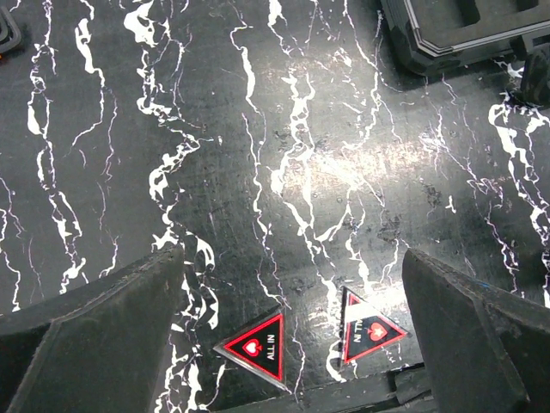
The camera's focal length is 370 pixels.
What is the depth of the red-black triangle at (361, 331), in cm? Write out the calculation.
True size ≈ 5.2 cm
Endpoints: (341, 360), (377, 310)
Size in the image = √((377 − 341)² + (360 − 310)²) = 62 px
Distance from the camera = focal length × true size ÷ size in the image = 370 × 5.2 ÷ 62 = 31.0 cm
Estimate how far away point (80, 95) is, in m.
0.335
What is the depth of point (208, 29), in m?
0.345
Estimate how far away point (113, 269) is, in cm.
32.4
